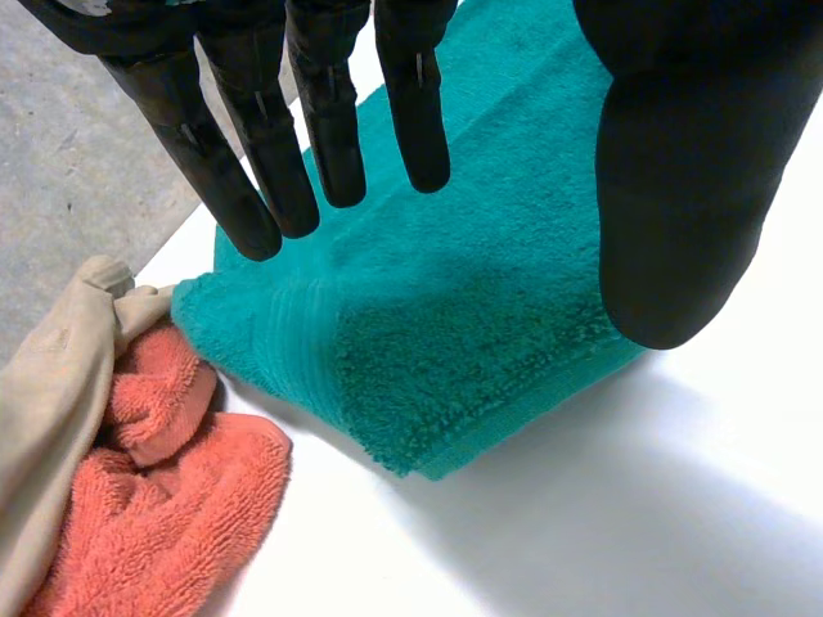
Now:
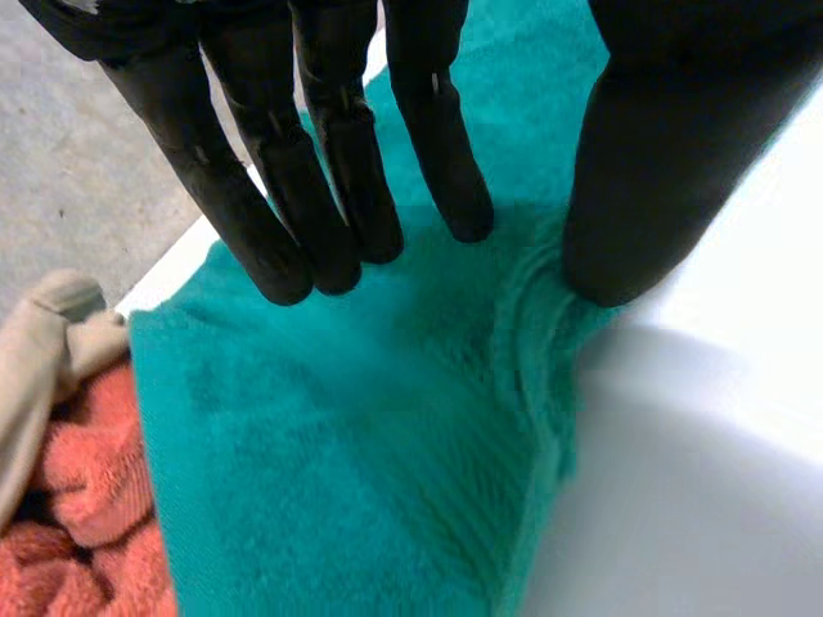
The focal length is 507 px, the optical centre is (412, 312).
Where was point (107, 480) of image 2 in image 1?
[165, 407]
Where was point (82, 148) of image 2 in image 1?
[87, 146]
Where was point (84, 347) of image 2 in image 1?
[131, 315]
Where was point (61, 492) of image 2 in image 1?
[124, 423]
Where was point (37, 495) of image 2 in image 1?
[105, 429]
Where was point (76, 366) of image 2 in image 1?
[125, 331]
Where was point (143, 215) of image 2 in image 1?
[144, 207]
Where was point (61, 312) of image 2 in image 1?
[106, 289]
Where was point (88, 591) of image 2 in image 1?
[155, 491]
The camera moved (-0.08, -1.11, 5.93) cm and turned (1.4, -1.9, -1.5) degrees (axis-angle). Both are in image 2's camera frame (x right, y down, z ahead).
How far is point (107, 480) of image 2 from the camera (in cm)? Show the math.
Same point in image 1: (165, 407)
Lens distortion: small
With the camera's turn undone = (165, 407) rotated by (-1.4, 1.9, 1.5) degrees = (182, 412)
Parallax in x = 182 - 107 = 75 px
Pixels from centre = 182 - 412 = -230 px
Depth = (focal length × move right - pixels from centre × move ahead) / parallax = (507 × (-0.08) - (-230) × 5.93) / 75 = (-40.56 - (-1363.9)) / 75 = 1323.34 / 75 = 17.6 cm
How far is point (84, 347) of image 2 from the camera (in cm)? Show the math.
Same point in image 1: (131, 315)
Lens distortion: small
With the camera's turn undone = (131, 315) rotated by (-1.4, 1.9, 1.5) degrees = (152, 320)
Parallax in x = 152 - 84 = 68 px
Pixels from centre = 152 - 412 = -260 px
Depth = (focal length × move right - pixels from centre × move ahead) / parallax = (507 × (-0.08) - (-260) × 5.93) / 68 = (-40.56 - (-1541.8)) / 68 = 1501.24 / 68 = 22.1 cm
